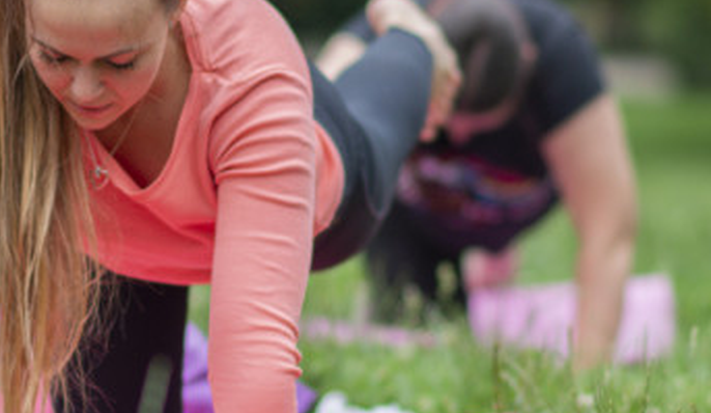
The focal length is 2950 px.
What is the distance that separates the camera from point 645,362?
290 inches

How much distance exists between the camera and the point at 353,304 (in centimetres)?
1190

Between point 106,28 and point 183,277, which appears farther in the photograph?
point 183,277

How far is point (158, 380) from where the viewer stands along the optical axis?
7.16 meters

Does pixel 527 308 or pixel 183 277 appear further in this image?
pixel 527 308

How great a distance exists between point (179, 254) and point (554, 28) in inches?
172

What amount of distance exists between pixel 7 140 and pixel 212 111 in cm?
42

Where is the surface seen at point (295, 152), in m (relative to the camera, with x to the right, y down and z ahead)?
(-0.12, -0.11, 5.83)

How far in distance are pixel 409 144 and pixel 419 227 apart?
4839 millimetres

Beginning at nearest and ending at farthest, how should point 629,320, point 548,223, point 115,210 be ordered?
point 115,210 → point 629,320 → point 548,223

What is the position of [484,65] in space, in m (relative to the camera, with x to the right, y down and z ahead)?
(0.44, -0.48, 10.05)

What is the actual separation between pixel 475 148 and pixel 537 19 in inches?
33.2

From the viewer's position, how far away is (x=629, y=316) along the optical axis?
1245 centimetres

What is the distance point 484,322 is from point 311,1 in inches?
2527

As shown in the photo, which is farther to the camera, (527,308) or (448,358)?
(527,308)

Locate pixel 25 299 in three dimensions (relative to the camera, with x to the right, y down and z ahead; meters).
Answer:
(-0.68, 0.19, 6.09)

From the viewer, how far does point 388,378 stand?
9.42m

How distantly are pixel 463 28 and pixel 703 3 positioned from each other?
68.8 meters

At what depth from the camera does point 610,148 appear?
35.6 feet

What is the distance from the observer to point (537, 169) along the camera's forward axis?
11.6 m

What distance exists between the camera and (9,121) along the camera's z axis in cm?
589

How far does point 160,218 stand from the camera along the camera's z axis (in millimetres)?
6358

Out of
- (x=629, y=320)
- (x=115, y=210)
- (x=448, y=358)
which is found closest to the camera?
(x=115, y=210)
